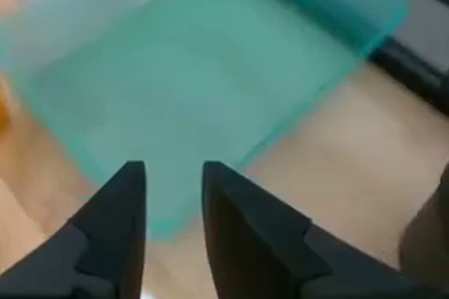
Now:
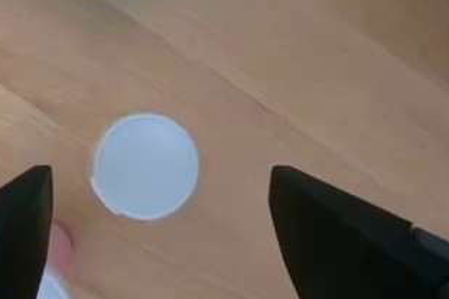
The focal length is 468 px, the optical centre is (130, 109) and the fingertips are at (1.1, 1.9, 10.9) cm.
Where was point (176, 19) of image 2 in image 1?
[181, 264]
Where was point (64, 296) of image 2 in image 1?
out of view
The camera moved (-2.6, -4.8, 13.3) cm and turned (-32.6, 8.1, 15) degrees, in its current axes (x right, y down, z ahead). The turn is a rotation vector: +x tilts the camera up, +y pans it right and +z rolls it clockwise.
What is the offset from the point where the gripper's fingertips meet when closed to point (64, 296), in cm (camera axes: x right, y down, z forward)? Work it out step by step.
Match in image 1: out of view, so can't triangulate
Depth ≈ 15.8 cm
Right of the camera = (x - centre x) × depth / focal length = (64 - 130) × 15.8 / 468 = -2.2 cm
Down from the camera = (y - centre y) × depth / focal length = (296 - 109) × 15.8 / 468 = 6.3 cm
Offset = (right, down, depth) - fingertips = (-2.2, 6.3, 15.8) - (1.1, 1.9, 10.9) = (-3.3, 4.4, 4.9) cm
Between the fingers? no
